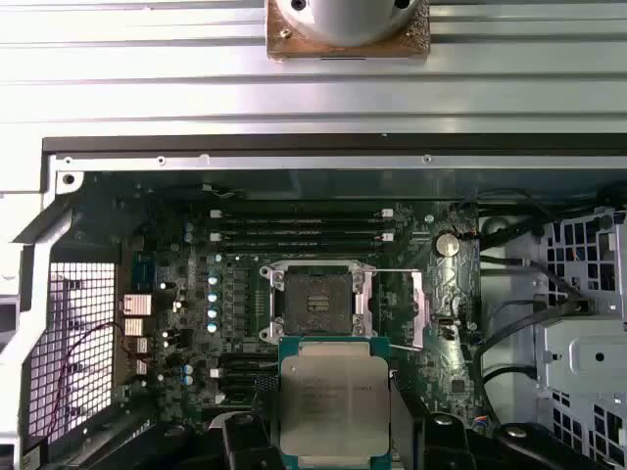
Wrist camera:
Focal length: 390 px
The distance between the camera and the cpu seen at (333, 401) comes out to 0.151 m.
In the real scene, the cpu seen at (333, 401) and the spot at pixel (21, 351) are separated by 0.173 m, point to point.
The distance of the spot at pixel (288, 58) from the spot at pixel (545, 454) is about 0.375 m.
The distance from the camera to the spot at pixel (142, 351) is 0.328 m.
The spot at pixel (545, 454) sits 0.097 m from the camera.
